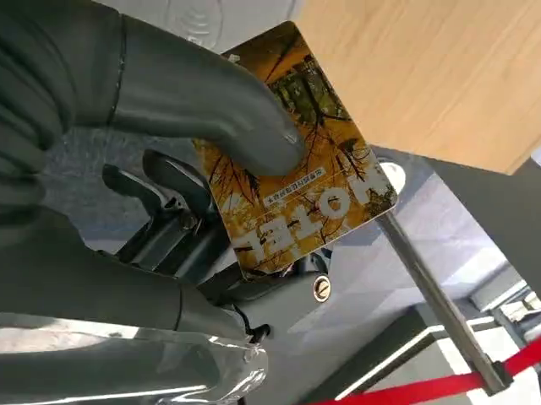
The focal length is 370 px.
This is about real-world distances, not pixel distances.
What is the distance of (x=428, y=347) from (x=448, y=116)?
9.533ft

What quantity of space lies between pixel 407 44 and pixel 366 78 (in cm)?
3.6

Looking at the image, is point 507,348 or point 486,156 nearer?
point 486,156

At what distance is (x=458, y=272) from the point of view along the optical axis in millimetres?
2686

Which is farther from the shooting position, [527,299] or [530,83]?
[527,299]

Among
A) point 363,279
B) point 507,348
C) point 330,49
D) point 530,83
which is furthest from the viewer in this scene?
point 507,348

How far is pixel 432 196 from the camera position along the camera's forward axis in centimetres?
177.0

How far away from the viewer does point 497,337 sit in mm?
3113

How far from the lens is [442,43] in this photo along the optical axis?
25.8 cm

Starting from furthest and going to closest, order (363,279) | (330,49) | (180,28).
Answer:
1. (363,279)
2. (330,49)
3. (180,28)

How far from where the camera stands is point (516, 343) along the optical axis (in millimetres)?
3177

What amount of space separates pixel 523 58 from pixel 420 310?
2.935m

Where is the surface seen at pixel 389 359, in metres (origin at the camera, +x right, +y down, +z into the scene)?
(0.997, 1.323, 2.983)

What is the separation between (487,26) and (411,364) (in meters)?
3.101

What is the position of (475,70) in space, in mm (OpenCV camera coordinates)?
(167, -108, 286)

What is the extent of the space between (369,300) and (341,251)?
0.832 metres

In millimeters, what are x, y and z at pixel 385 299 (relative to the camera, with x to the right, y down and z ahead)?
(838, 702, 2591)

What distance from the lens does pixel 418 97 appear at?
28.9 cm

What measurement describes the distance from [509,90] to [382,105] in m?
0.132

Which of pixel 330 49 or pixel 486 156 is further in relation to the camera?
pixel 486 156

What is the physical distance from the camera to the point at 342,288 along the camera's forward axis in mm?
2240

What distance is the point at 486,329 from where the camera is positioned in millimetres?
3105

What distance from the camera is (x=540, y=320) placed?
3.216 meters
